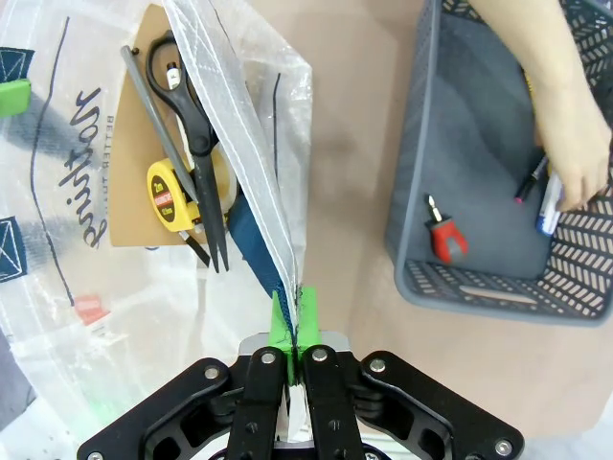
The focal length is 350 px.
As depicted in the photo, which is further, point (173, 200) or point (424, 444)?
point (173, 200)

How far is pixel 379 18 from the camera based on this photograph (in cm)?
32.7

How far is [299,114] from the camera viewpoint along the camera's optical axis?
32.1 cm

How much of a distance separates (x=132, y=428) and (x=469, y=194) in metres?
0.37

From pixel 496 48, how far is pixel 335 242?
30.0 centimetres

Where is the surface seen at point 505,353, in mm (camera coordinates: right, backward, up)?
(256, -382, -151)

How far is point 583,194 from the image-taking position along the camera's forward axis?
25.4 centimetres

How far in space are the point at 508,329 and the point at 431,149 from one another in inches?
9.56

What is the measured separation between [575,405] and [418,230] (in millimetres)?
426

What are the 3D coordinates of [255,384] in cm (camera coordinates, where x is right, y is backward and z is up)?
(-1.4, -9.0, -4.1)

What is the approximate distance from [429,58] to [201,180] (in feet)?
0.61

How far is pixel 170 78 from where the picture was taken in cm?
23.1

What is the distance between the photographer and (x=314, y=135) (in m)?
0.35

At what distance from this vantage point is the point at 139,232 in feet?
0.85

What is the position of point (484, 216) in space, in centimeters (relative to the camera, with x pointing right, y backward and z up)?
(19.8, -35.6, 2.2)

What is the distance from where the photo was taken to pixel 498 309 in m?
0.27

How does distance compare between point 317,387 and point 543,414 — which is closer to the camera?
point 317,387

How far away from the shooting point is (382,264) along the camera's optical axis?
0.37 metres

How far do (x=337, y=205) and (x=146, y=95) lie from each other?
217 mm

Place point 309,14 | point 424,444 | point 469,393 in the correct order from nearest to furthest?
point 424,444
point 309,14
point 469,393

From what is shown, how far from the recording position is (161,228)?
0.27 metres

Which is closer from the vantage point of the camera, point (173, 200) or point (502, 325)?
point (173, 200)

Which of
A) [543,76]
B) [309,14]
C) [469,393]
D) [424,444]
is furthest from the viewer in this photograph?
[469,393]
